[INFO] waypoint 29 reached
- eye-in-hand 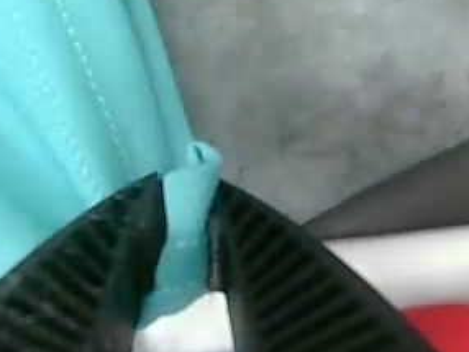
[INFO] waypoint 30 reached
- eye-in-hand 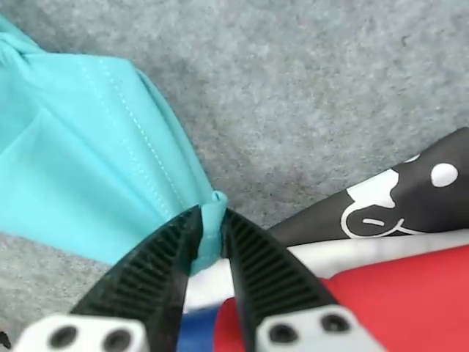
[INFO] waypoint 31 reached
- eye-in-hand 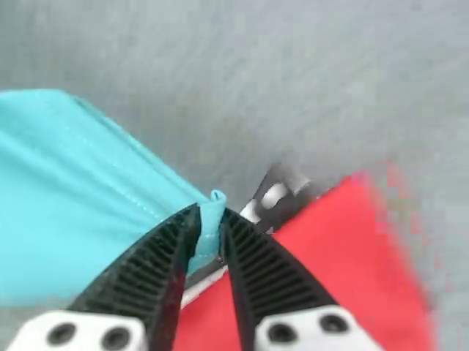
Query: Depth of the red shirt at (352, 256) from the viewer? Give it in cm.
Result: 20.7
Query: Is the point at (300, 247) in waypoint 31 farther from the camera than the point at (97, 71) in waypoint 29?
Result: Yes.
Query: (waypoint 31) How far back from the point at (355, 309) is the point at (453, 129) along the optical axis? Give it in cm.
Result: 7.7
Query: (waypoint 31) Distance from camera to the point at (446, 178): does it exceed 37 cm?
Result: No.
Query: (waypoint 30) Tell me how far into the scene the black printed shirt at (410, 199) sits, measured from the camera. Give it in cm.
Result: 14.0
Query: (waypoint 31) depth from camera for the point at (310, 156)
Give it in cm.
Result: 25.5
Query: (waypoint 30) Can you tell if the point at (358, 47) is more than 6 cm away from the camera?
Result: Yes.
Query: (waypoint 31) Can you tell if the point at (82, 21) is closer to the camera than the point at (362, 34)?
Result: Yes.
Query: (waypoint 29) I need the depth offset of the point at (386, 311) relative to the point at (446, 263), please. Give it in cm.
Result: -6.1
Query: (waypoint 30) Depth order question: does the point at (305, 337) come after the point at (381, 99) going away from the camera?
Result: No.
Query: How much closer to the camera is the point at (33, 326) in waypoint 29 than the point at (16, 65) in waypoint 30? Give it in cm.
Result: 3.2
